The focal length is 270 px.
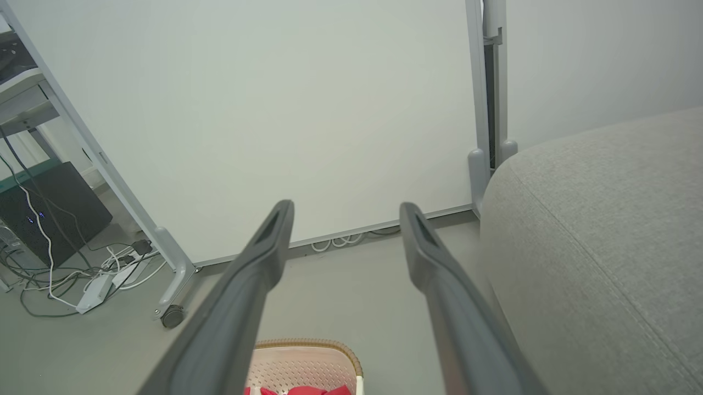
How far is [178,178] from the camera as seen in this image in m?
0.752

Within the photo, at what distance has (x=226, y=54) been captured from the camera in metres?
0.593

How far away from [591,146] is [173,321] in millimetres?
1058

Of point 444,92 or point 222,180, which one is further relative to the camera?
point 222,180

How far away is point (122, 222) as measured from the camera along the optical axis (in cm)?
163.6

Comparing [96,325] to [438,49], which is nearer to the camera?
[438,49]

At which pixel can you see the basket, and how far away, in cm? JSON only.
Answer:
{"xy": [308, 356], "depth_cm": 46.2}

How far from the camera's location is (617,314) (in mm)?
199

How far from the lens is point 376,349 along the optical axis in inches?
22.43

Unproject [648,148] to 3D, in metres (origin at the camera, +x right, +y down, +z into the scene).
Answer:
(0.353, -0.056, 0.298)

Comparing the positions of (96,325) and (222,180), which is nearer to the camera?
(222,180)

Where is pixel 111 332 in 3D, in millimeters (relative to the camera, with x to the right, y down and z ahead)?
(-786, 452, 848)

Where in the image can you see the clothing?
(299,390)

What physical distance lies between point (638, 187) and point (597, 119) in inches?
21.32

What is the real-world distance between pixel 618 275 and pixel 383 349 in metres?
0.465

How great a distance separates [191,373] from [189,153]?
0.787 m

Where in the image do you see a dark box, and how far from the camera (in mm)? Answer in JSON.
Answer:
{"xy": [50, 208], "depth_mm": 1318}

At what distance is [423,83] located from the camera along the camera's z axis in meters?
0.613

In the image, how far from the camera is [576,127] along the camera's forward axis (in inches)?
25.84

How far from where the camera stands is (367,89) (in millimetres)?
623
